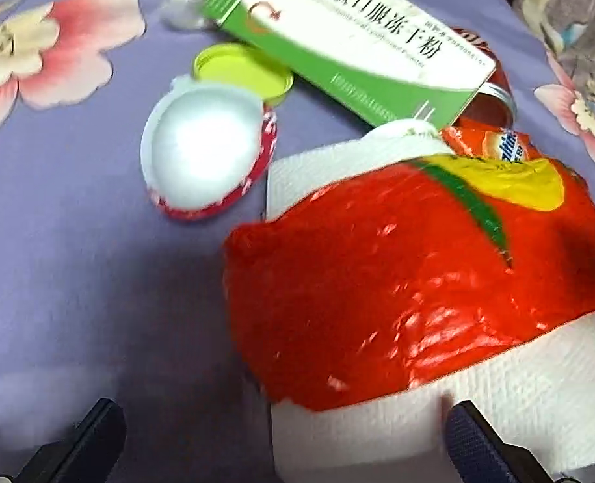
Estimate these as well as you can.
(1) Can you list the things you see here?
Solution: I can see a shiny red packet, a white textured paper or cloth, a green and white box, a white dish-like piece with a red edge, a yellow-green lid, part of a red can and a small orange packet on a flowery purple cloth.
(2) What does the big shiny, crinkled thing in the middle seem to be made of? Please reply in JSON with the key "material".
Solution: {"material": "thin plastic film"}
(3) Camera distance of the yellow-green lid located at (242,72) (millimeters)?
Solution: approximately 218 mm
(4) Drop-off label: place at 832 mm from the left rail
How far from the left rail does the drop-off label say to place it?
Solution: The label says to place it 832 mm from the left rail.
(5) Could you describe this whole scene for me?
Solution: Several small items are gathered on a purple cloth printed with pink and cream flowers. A shiny packet lies on a white textured sheet, with a box, a can and some lids behind it. Two dark gripper tips poke in from the bottom edge.
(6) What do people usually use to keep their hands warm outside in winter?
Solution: Gloves or mittens
